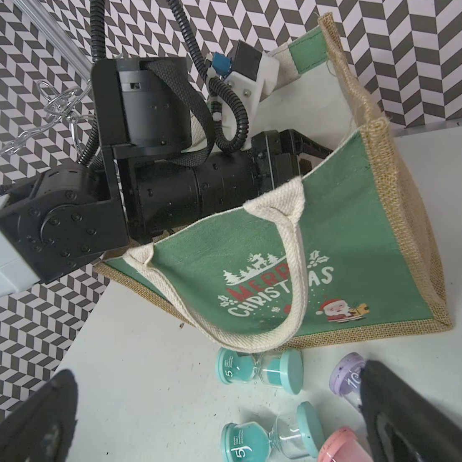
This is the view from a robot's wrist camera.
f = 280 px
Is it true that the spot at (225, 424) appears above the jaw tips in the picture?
no
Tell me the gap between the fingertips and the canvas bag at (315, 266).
7 in
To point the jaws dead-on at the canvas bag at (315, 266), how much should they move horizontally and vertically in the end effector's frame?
right by 4 in; down by 2 in
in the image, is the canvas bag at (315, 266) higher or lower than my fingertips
higher
